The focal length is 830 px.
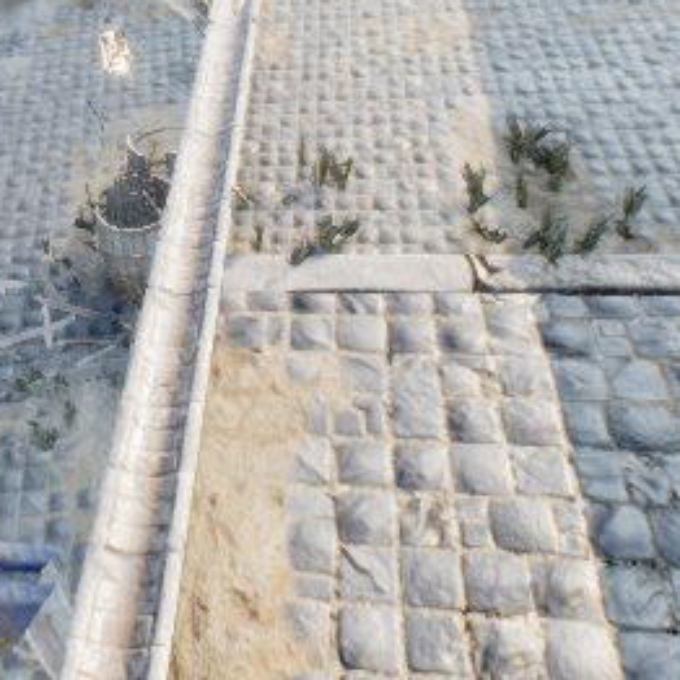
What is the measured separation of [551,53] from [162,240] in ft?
10.8

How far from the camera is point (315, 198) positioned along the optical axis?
5232 mm

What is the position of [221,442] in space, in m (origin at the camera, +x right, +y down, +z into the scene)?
(-0.59, 0.47, 4.09)

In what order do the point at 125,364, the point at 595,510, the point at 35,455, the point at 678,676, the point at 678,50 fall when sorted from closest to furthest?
the point at 678,676 → the point at 595,510 → the point at 678,50 → the point at 35,455 → the point at 125,364

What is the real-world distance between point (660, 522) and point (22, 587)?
2741 millimetres

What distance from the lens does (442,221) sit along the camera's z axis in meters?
5.09

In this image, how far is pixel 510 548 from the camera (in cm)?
382

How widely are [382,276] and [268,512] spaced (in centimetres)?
152

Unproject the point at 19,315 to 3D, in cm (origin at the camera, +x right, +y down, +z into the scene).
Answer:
(-359, -26, 891)

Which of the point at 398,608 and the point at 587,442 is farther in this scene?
the point at 587,442

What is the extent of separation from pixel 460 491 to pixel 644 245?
6.28 ft

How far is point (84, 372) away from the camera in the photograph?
840 cm

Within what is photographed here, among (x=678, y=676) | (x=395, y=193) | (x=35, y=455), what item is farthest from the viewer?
(x=35, y=455)

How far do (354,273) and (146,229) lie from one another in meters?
4.01

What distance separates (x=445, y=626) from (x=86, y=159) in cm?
873

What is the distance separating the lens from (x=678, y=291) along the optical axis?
4688mm

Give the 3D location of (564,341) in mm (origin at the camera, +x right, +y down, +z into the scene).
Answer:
(1057, -43, 4493)

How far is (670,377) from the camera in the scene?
14.3 ft

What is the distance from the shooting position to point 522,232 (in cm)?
503

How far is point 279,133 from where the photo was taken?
223 inches

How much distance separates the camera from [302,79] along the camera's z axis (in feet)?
20.0

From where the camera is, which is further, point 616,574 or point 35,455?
point 35,455

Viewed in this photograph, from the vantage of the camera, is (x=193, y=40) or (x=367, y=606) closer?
(x=367, y=606)
